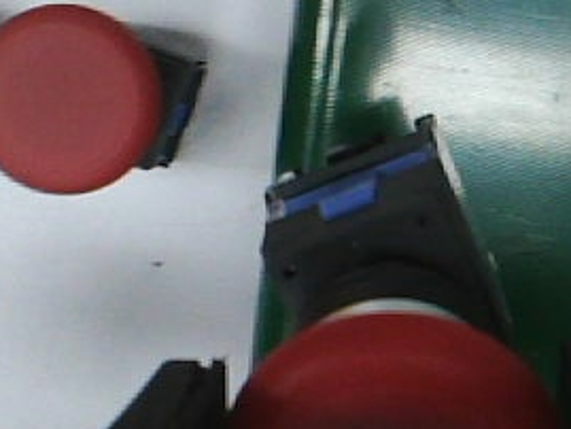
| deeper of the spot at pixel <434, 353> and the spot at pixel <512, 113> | The spot at pixel <512, 113> |
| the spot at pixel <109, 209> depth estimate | 30 cm |
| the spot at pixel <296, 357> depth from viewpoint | 11 cm |
